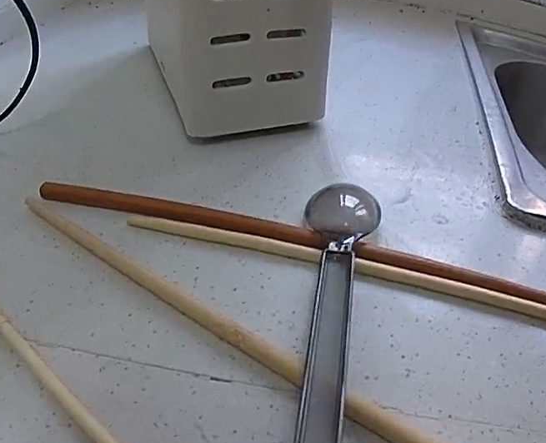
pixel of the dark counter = No dark counter in view.
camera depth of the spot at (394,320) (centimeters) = 17.6
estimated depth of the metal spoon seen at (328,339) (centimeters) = 16.1
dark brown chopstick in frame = Yes.
